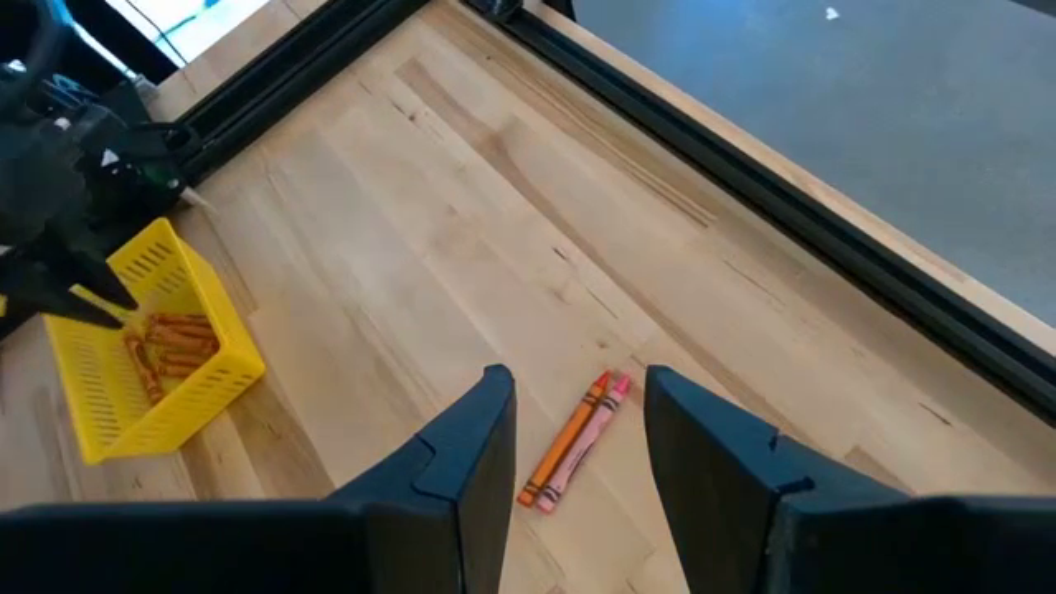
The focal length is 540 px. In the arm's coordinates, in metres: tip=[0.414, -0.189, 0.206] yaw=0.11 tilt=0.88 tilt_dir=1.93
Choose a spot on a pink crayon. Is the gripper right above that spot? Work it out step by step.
Pink crayon: at (555, 487)
Going straight down, the gripper lands at: (669, 504)
Offset right in the picture ≈ -0.062 m
Offset up in the picture ≈ 0.011 m
Picture right, in the arm's axes = (cos(yaw), sin(yaw)) = (cos(0.11), sin(0.11)) = (0.994, 0.110)
Picture up, in the arm's axes = (-sin(yaw), cos(yaw)) = (-0.110, 0.994)
Move = offset right · picture right + offset up · picture up = -0.062 · (0.994, 0.110) + 0.011 · (-0.110, 0.994) = (-0.063, 0.004) m
Target = tip + move = (0.414, -0.189) + (-0.063, 0.004) = (0.351, -0.185) m
Length of the move = √((-0.063)² + 0.004²) = 0.063 m
Lined up (within 0.02 m)? 0.063 ≥ 0.02, so no
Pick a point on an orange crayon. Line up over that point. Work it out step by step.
Orange crayon: at (581, 414)
Going straight down, the gripper lands at: (669, 504)
Offset right in the picture ≈ -0.045 m
Offset up in the picture ≈ 0.050 m
Picture right, in the arm's axes = (cos(yaw), sin(yaw)) = (cos(0.11), sin(0.11)) = (0.994, 0.110)
Picture up, in the arm's axes = (-sin(yaw), cos(yaw)) = (-0.110, 0.994)
Move = offset right · picture right + offset up · picture up = -0.045 · (0.994, 0.110) + 0.050 · (-0.110, 0.994) = (-0.050, 0.045) m
Target = tip + move = (0.414, -0.189) + (-0.050, 0.045) = (0.364, -0.144) m
Length of the move = √((-0.050)² + 0.045²) = 0.067 m
Already lined up (within 0.02 m)? 0.067 ≥ 0.02, so no
